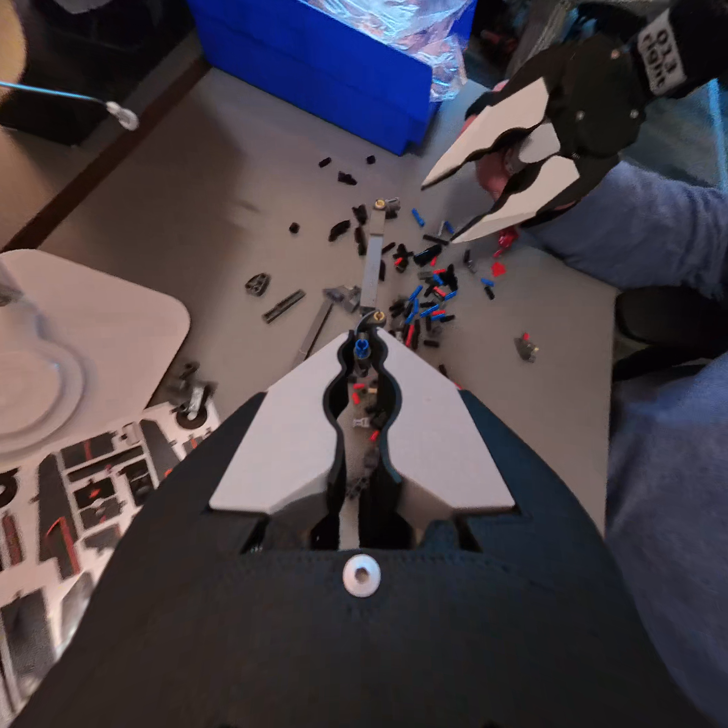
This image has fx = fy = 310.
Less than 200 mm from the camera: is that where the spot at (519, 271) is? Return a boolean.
false
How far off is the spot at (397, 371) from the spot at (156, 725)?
About 86 mm.
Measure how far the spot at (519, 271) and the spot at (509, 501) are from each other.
Straight line: 377 mm.
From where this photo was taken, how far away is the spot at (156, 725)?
36 mm, roughly.
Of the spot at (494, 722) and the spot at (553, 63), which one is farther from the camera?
The spot at (553, 63) is further away.
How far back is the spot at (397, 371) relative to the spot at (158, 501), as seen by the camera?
Approximately 39 mm.
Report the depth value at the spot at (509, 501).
Roughly 64 mm.
